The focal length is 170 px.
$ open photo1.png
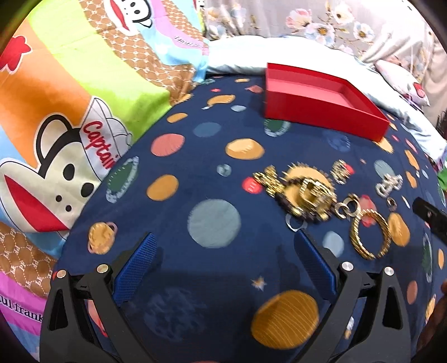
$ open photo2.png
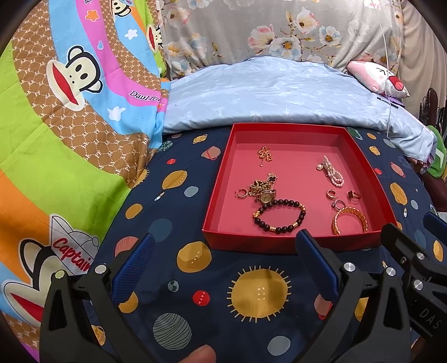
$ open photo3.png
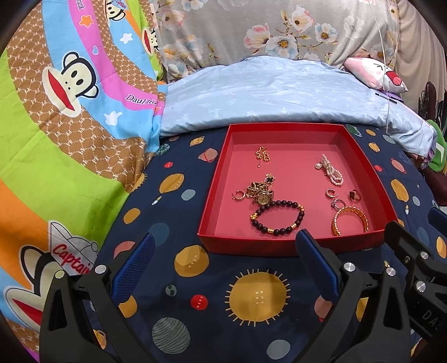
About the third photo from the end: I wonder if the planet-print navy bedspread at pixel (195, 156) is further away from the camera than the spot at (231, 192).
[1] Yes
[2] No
1

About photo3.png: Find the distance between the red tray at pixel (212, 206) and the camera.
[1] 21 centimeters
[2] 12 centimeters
1

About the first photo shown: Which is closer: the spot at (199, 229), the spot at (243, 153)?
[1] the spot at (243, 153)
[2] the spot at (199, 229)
2

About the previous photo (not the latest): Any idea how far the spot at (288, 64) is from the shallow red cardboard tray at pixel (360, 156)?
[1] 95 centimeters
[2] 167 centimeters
1

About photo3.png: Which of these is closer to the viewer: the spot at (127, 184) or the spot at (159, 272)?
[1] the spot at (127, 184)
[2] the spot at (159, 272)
2

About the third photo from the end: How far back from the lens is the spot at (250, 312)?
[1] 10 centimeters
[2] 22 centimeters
1

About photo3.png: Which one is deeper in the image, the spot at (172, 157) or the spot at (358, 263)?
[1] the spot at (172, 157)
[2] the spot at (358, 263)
1

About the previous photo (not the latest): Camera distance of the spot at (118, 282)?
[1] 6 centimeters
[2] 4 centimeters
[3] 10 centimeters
1

